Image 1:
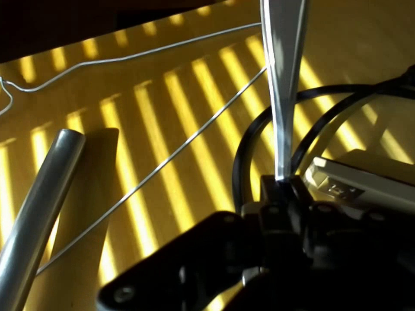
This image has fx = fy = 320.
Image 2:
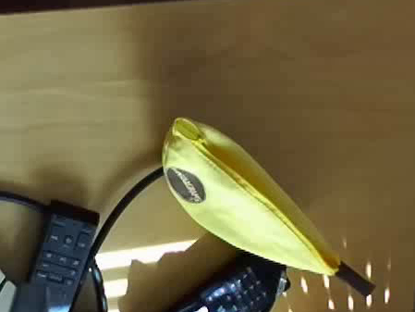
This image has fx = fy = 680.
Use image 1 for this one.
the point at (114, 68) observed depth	0.287 metres.
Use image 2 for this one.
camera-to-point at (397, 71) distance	0.702 metres.
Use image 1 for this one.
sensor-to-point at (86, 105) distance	0.269 metres.
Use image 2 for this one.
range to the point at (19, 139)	0.555 metres.
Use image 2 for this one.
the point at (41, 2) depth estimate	1.243 metres.
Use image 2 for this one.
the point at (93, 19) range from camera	0.568 metres.
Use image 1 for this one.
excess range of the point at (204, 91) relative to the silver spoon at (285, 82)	0.129 metres.
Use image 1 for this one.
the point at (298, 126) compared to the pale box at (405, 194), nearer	The pale box at (405, 194).
